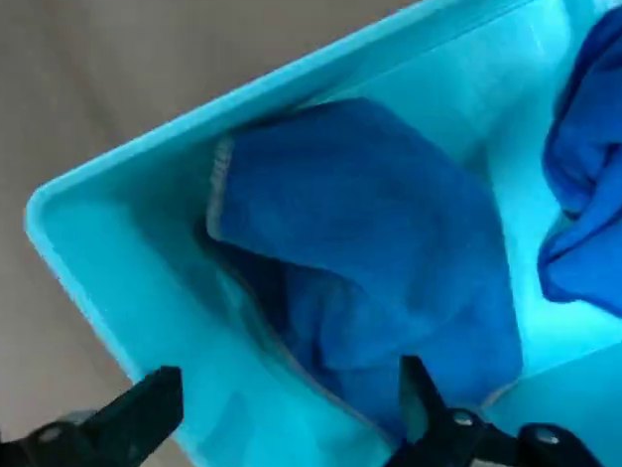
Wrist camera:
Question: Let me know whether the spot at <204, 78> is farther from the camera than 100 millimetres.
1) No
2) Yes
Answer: 2

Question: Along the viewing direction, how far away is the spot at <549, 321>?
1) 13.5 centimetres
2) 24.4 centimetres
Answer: 2

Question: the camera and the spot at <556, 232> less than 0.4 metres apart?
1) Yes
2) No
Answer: 1

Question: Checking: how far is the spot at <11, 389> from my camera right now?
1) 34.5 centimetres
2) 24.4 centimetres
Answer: 2

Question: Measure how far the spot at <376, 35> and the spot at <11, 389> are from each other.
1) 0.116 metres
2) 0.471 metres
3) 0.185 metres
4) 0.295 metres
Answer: 4

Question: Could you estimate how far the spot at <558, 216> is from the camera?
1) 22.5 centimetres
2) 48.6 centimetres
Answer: 1

